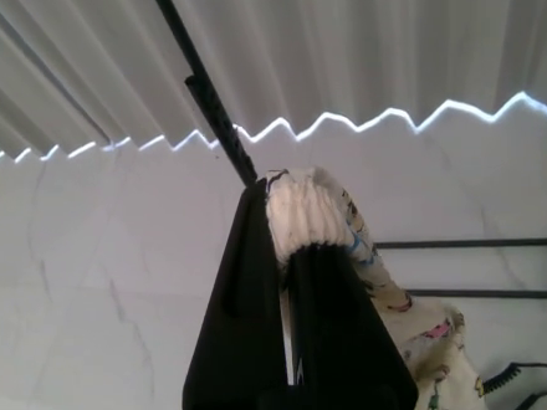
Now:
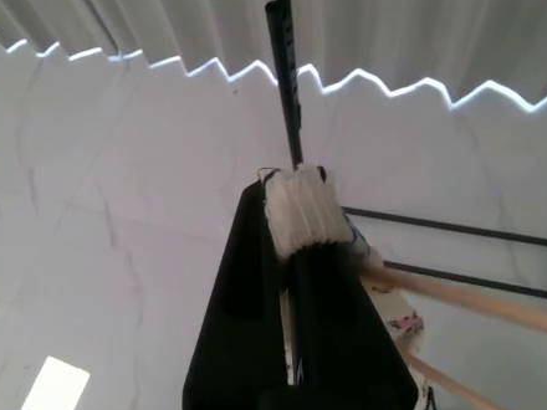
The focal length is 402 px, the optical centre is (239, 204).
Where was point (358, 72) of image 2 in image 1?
[326, 115]
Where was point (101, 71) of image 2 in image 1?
[96, 162]
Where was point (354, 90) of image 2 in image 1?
[325, 132]
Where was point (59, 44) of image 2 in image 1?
[58, 146]
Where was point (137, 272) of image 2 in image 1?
[146, 343]
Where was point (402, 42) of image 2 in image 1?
[354, 83]
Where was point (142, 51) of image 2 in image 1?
[130, 137]
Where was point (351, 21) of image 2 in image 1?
[304, 75]
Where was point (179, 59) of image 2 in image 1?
[163, 137]
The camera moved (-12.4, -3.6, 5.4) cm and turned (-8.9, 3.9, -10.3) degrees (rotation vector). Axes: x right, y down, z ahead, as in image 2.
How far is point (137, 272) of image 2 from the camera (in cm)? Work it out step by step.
Match in image 1: (146, 343)
Lens distortion: small
Corrected for the turn = (146, 343) rotated by (8.9, -3.9, 10.3) degrees = (103, 258)
Disparity in x = 103 - 137 = -34 px
Pixels from centre = 103 - 239 = -136 px
Depth = (focal length × move right - pixels from centre × move ahead) / disparity = (402 × (-12.4) - (-136) × 5.4) / (-34) = (-4984.8 - (-734.4)) / (-34) = -4250.4 / (-34) = 125.0 cm
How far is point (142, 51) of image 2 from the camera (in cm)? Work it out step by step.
Match in image 1: (130, 137)
Lens distortion: small
Corrected for the turn = (130, 137) rotated by (8.9, -3.9, 10.3) degrees = (115, 46)
Disparity in x = 115 - 142 = -27 px
Pixels from centre = 115 - 239 = -124 px
Depth = (focal length × move right - pixels from centre × move ahead) / disparity = (402 × (-12.4) - (-124) × 5.4) / (-27) = (-4984.8 - (-669.6)) / (-27) = -4315.2 / (-27) = 159.8 cm
